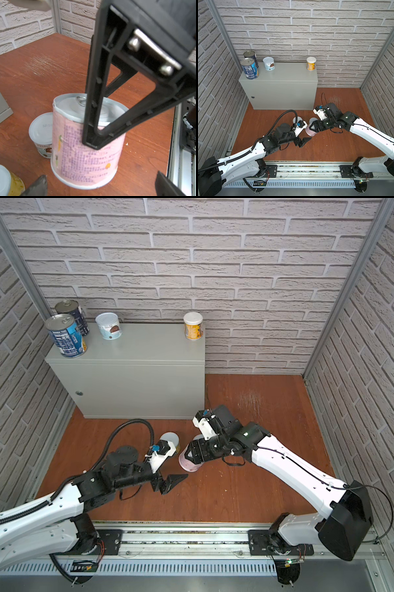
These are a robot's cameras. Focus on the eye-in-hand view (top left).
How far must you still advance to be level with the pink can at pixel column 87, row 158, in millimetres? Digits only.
10
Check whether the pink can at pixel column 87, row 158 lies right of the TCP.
nope
